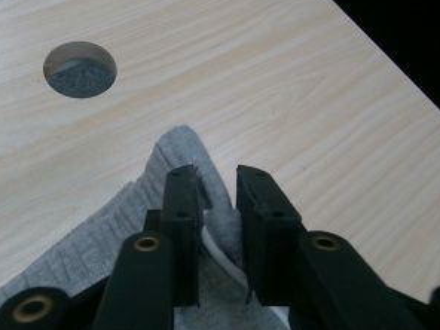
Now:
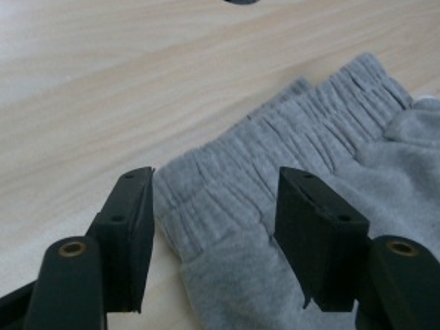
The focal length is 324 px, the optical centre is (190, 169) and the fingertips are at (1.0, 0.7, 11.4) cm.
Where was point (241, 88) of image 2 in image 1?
[71, 198]
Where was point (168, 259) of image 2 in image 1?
out of view
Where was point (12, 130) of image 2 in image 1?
out of view
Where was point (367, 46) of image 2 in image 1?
[227, 127]
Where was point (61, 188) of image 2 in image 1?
out of view
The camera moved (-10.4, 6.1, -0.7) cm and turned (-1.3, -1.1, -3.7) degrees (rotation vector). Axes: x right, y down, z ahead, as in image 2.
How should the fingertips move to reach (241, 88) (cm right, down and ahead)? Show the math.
Match in image 1: (71, 198)
Lens distortion: small
Corrected for the turn = (71, 198) rotated by (1.3, 1.1, 3.7) degrees = (77, 183)
Shift in x = 77 - 241 = -164 px
Pixels from centre = 77 - 190 = -113 px
Depth = (focal length * move right - pixels from centre * move ahead) / shift = (324 * (-10.4) - (-113) * (-0.7)) / (-164) = (-3369.6 - 79.1) / (-164) = -3448.7 / (-164) = 21.0 cm
Right of the camera = (x - centre x) * depth / focal length = (241 - 190) * 21.0 / 324 = 3.3 cm
Down from the camera = (y - centre y) * depth / focal length = (88 - 169) * 21.0 / 324 = -5.2 cm
Offset = (right, down, depth) - fingertips = (3.3, -5.2, 21.0) - (1.0, 0.7, 11.4) = (2.3, -5.9, 9.6) cm
Is that point where the fingertips would close? no
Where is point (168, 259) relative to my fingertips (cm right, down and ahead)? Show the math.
Match in image 1: out of view, so can't triangulate
Depth ~ 16.2 cm
Right of the camera = (x - centre x) * depth / focal length = (168 - 190) * 16.2 / 324 = -1.1 cm
Down from the camera = (y - centre y) * depth / focal length = (259 - 169) * 16.2 / 324 = 4.5 cm
Offset = (right, down, depth) - fingertips = (-1.1, 4.5, 16.2) - (1.0, 0.7, 11.4) = (-2.1, 3.8, 4.8) cm
Is that point where the fingertips would close? no
